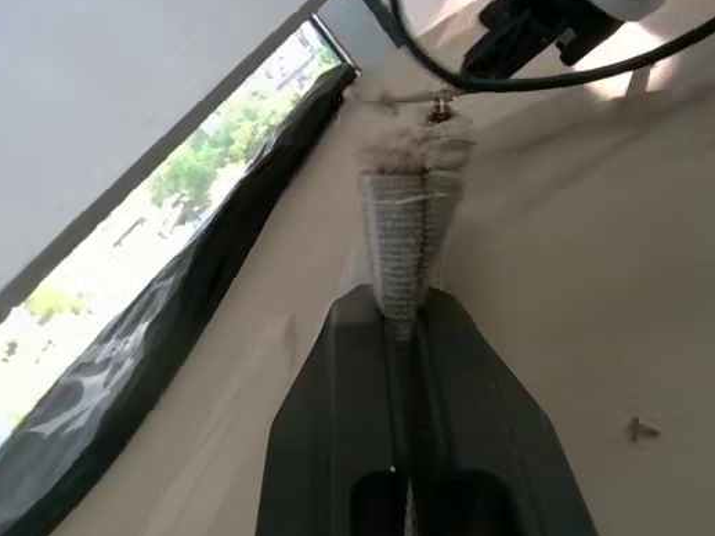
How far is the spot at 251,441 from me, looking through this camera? 26.5 cm.
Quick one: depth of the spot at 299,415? 6.6 cm.
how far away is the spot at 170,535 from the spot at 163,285 28.0 cm.
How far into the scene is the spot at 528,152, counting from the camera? 27.9 cm.
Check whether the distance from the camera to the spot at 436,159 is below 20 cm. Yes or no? Yes.
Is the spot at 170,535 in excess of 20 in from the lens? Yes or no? No.
